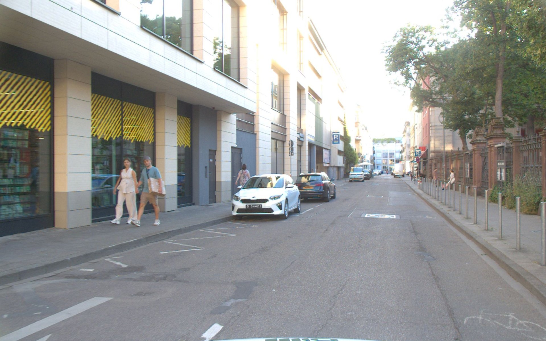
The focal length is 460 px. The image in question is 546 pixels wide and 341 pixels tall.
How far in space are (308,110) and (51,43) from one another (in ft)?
108

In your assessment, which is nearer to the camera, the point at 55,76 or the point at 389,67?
the point at 55,76

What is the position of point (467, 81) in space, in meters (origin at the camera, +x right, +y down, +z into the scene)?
(11.13, -4.84, 26.96)

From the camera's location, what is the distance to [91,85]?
458 inches

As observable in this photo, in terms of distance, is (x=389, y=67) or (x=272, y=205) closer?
(x=272, y=205)

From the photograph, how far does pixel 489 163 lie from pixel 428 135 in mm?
32150

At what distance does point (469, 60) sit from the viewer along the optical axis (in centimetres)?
2466

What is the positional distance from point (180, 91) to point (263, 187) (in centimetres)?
411

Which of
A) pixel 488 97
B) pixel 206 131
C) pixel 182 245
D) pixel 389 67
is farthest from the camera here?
pixel 389 67

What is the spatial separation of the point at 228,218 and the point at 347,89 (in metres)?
66.0

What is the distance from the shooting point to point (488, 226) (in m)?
11.4

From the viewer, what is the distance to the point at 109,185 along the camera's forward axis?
1736cm

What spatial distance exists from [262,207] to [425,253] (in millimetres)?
6773

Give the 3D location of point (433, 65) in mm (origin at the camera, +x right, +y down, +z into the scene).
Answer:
(11634, -7267, 34165)

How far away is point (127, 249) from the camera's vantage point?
360 inches

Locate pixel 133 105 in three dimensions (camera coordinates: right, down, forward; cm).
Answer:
(-445, -182, 1422)

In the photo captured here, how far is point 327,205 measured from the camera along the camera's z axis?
67.5 ft

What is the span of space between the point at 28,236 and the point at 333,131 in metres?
51.8

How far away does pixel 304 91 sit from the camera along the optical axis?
40619mm

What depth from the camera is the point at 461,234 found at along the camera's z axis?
11.4 m

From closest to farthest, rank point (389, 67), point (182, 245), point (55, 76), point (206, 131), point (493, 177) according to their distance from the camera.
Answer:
point (182, 245) < point (55, 76) < point (206, 131) < point (493, 177) < point (389, 67)

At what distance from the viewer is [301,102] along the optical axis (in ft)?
133
